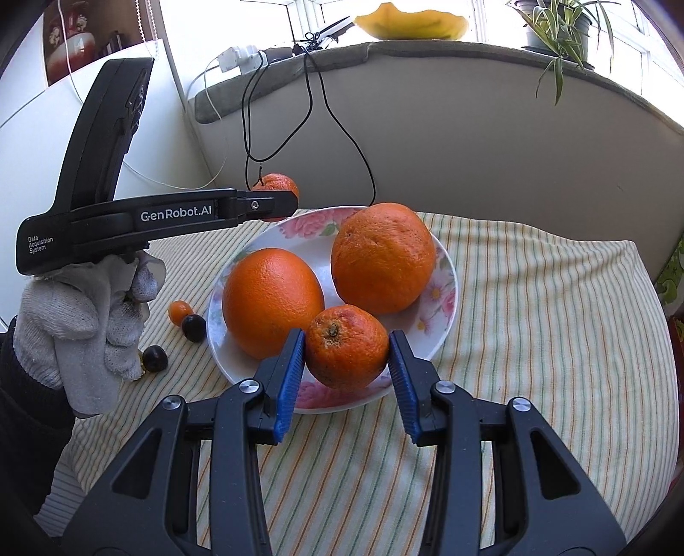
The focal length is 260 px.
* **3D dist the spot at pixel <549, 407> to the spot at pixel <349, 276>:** 0.15 metres
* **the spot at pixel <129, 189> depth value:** 0.39 metres
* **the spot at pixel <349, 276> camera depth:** 0.15 metres
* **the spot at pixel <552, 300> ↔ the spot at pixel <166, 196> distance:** 0.25 metres
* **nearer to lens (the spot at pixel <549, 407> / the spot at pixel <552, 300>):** the spot at pixel <549, 407>
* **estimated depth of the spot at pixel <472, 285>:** 0.19 metres
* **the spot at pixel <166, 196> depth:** 0.08 metres
